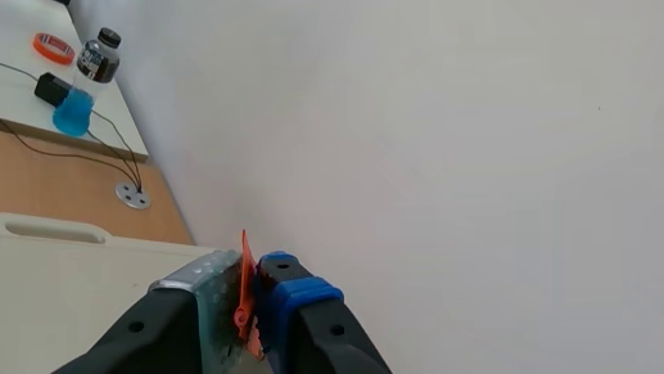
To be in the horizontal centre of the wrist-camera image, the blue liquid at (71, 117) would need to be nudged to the right.
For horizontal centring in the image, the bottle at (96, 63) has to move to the right.
